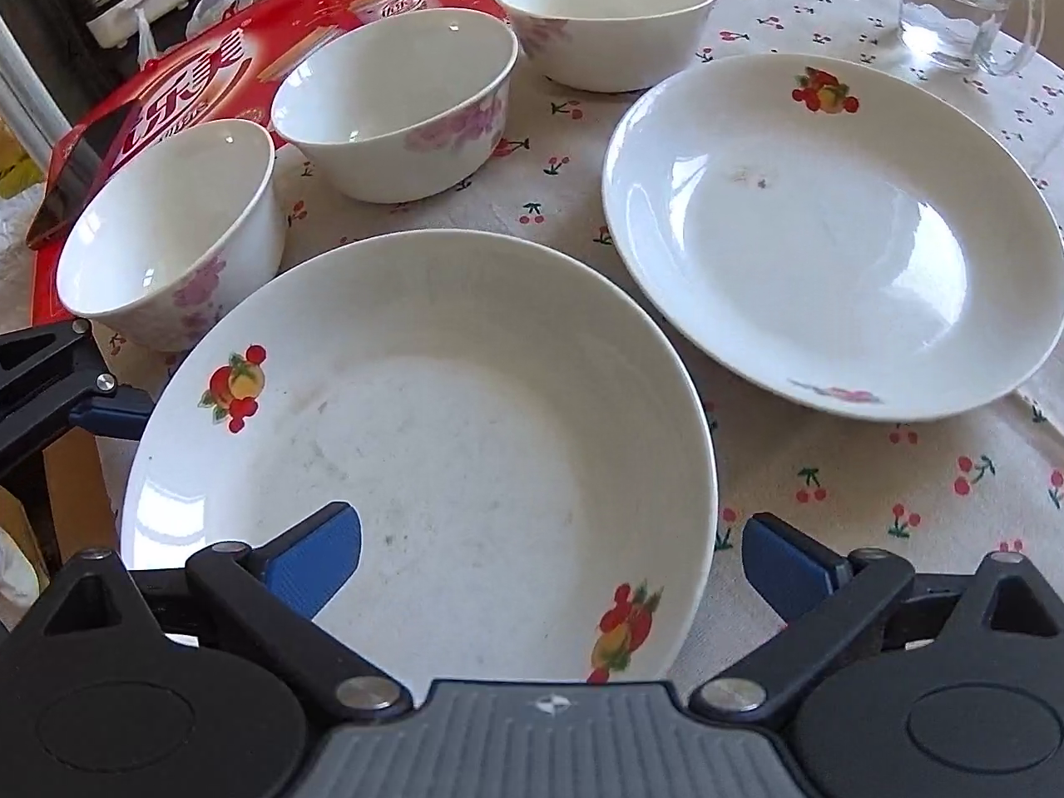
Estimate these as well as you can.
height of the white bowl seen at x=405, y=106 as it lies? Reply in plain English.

It's 51 millimeters tall.

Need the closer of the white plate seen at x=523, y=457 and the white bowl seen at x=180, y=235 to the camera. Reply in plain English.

The white plate sits closer.

